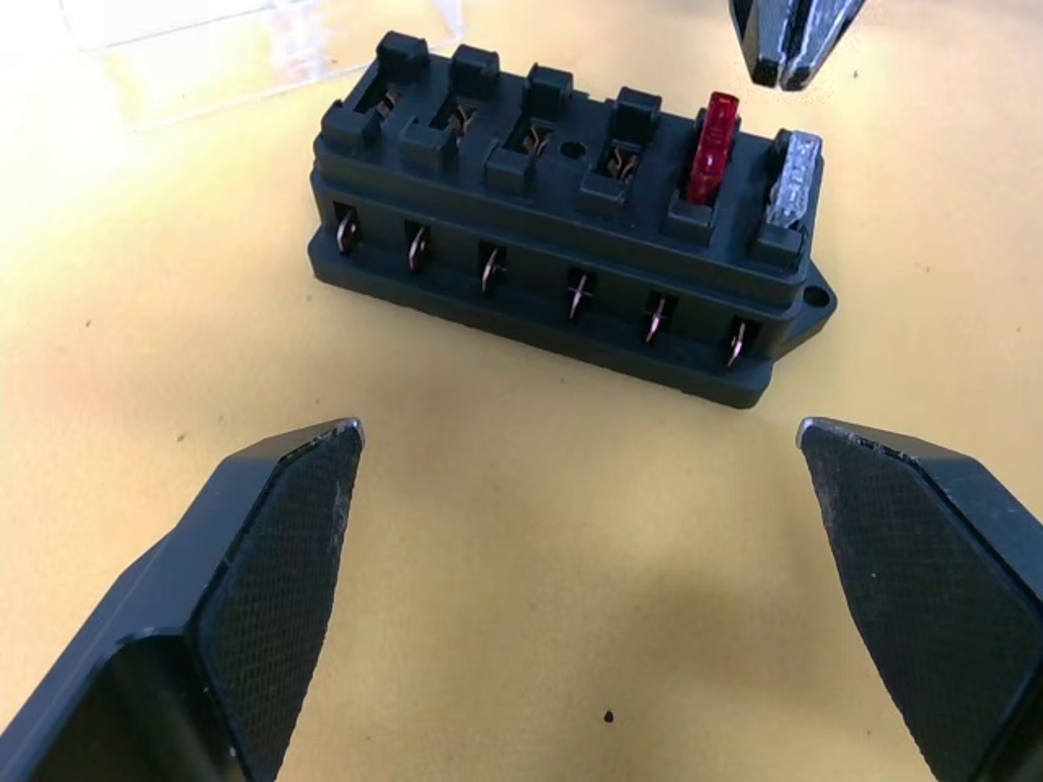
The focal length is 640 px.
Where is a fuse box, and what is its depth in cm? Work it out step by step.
Position in the image: (563, 230)
Edges: (538, 346), (613, 100)
Apparent span = √((613 − 538)² + (346 − 100)²) = 257 px
Actual span ≈ 4.9 cm
Distance from the camera = focal length × actual span / apparent span = 640 × 4.9 / 257 = 12.2 cm
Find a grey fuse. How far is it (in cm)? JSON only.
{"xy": [791, 175], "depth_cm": 11.0}
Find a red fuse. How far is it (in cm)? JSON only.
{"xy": [716, 149], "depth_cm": 11.4}
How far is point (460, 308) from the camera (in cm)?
12.5
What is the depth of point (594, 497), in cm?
11.3
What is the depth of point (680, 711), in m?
0.10
